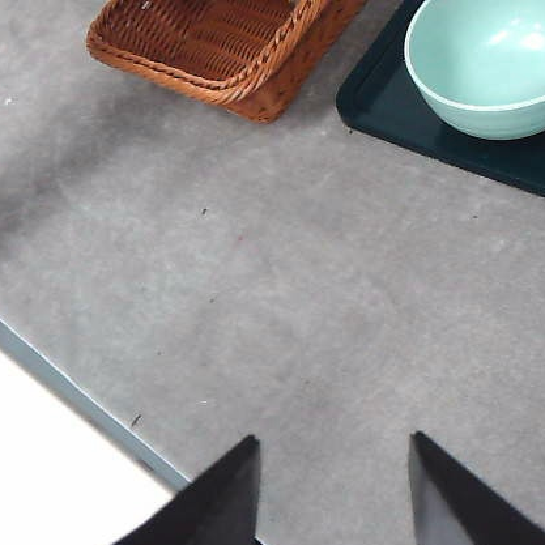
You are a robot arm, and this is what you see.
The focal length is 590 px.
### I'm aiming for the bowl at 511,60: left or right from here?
Right.

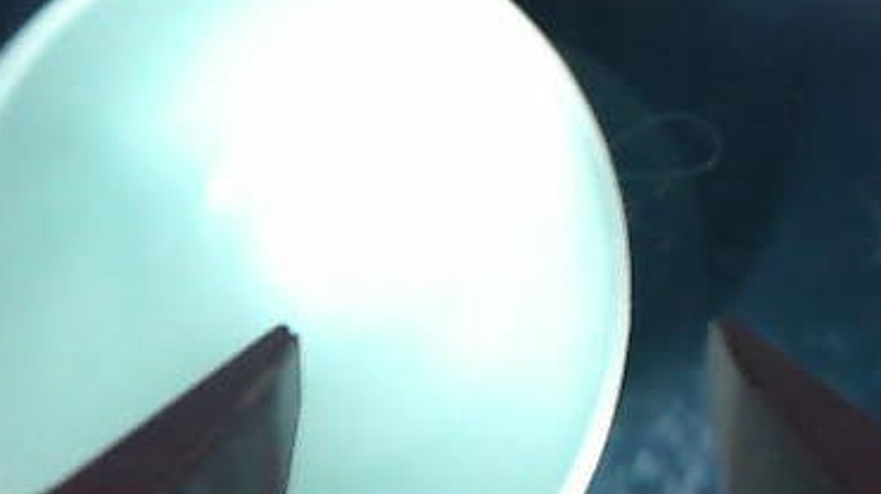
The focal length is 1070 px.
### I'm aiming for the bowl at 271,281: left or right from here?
Left.

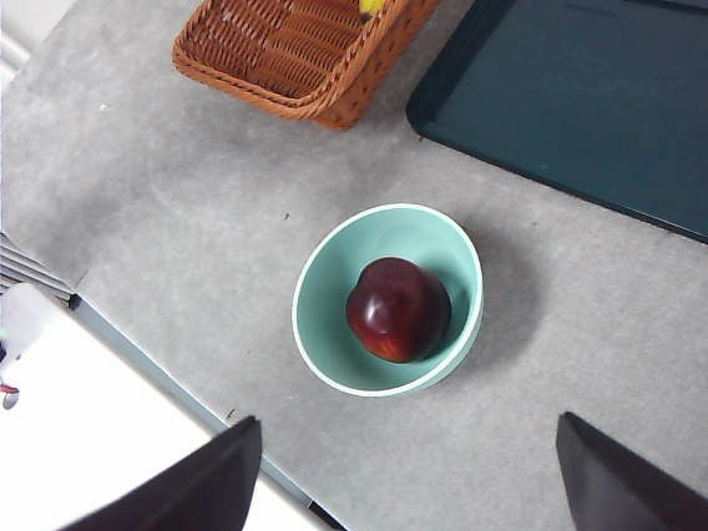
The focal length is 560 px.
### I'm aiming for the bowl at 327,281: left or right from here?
Left.

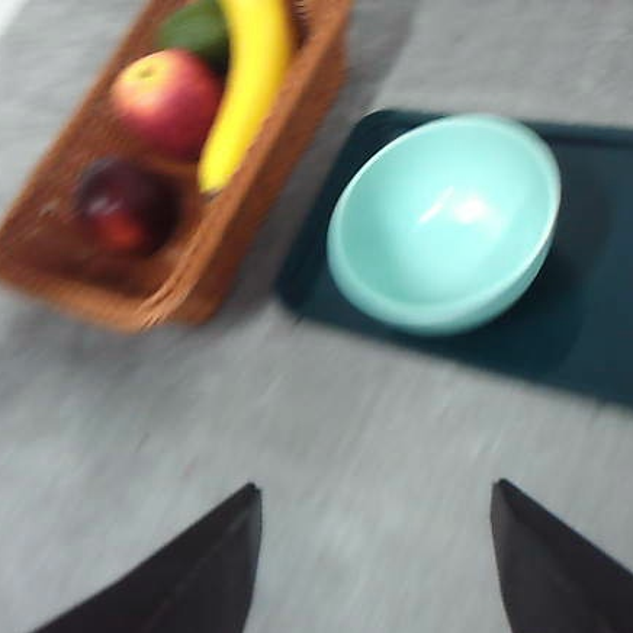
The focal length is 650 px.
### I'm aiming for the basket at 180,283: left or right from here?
Left.

